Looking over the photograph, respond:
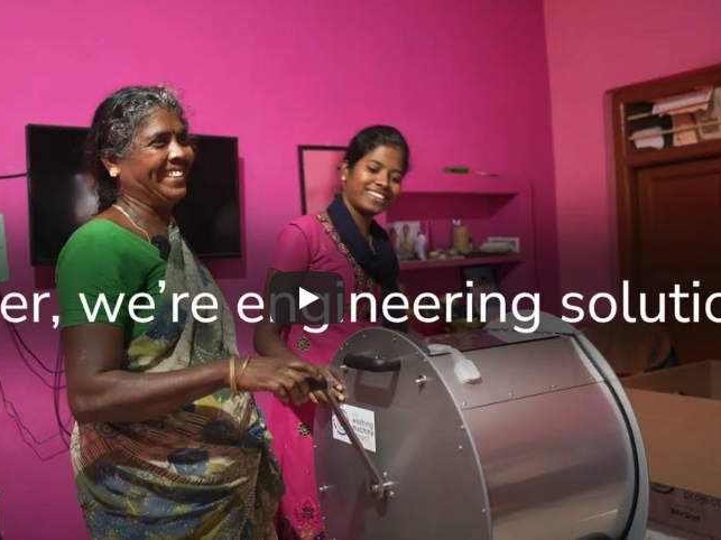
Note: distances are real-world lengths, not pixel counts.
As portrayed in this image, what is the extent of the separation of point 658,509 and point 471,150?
215 centimetres

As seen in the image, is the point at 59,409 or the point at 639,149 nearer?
the point at 59,409

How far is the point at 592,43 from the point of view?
4.11m

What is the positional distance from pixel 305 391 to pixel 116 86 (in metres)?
1.97

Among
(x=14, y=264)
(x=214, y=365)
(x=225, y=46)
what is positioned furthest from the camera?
(x=225, y=46)

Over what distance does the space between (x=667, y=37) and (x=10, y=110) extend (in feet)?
10.3

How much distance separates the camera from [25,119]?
240cm

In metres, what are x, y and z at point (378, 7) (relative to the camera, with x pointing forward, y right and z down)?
(3.50, 0.08, -1.27)

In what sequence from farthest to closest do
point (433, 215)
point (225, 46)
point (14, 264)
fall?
point (433, 215) → point (225, 46) → point (14, 264)

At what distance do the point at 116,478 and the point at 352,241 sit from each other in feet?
3.57

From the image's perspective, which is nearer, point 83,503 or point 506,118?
point 83,503

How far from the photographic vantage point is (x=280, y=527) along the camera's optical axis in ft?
6.66

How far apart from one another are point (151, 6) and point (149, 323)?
2050 mm

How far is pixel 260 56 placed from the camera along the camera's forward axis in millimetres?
3021

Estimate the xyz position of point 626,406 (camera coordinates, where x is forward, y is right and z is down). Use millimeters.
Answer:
(1552, 551, 284)

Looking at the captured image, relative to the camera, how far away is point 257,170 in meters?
2.99

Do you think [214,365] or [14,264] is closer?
[214,365]

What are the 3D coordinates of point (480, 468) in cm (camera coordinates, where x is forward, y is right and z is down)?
(129, 21, 35)

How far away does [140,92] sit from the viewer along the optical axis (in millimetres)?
1162

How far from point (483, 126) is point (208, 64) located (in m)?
1.71

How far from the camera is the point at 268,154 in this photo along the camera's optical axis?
9.93 ft

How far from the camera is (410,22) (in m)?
3.64

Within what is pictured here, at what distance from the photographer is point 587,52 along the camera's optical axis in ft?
13.6
